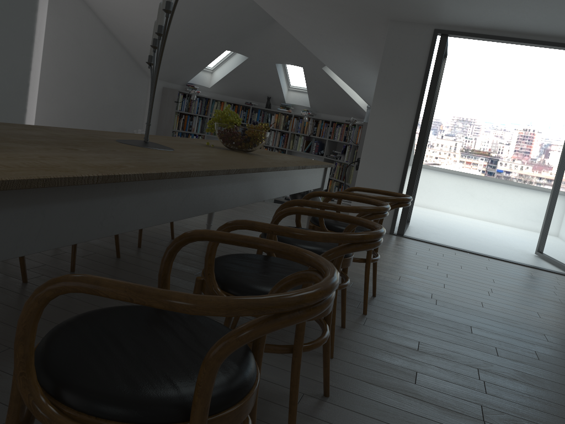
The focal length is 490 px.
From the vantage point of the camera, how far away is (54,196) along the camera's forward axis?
1135mm

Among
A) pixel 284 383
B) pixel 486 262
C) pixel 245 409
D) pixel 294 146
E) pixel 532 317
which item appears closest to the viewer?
pixel 245 409

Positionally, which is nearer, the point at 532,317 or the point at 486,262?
the point at 532,317

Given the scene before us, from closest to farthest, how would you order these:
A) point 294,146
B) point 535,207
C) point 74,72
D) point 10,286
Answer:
point 10,286, point 74,72, point 535,207, point 294,146

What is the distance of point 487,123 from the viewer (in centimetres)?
2080

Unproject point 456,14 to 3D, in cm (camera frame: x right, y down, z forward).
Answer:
(187, -198, 528)

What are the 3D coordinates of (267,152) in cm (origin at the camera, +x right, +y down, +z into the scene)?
(-12, -34, 371)

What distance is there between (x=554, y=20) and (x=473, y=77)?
17.3 m

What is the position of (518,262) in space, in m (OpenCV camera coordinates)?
(2.66, 0.73, 5.49)

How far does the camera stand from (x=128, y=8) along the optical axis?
7163 mm

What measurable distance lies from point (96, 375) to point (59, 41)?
727 cm

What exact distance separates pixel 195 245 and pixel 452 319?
6.26 feet

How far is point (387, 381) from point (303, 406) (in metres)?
0.50

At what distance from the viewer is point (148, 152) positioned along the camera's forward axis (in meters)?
1.99

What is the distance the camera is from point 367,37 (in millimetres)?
6114

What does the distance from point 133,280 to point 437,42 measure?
21820mm

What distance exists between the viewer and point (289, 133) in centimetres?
1060

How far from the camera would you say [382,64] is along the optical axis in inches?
226

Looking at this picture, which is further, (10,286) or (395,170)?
(395,170)

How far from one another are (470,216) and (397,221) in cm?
292

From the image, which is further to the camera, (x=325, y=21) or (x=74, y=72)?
(x=74, y=72)

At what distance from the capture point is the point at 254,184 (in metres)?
2.35

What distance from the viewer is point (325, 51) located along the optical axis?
6.69 meters
